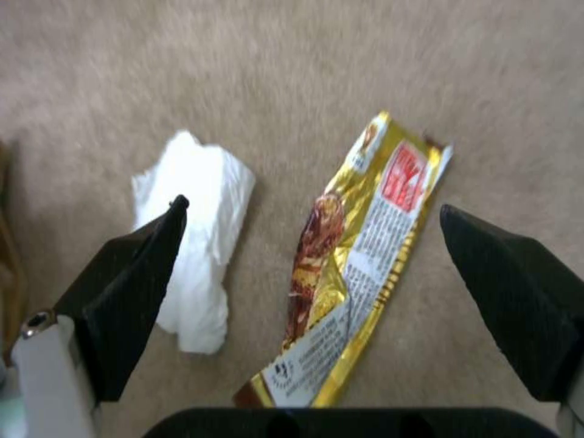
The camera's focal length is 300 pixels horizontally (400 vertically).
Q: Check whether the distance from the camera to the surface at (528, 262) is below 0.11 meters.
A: Yes.
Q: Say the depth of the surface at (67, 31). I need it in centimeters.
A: 35.7 centimeters or so.
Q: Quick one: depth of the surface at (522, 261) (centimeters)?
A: I'd say 8.4 centimeters.
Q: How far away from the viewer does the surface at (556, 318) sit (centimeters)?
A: 7.1 centimeters from the camera.
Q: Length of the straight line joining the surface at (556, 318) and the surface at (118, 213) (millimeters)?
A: It's about 313 millimeters.
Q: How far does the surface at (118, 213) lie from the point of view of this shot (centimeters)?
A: It's about 28.2 centimeters away.
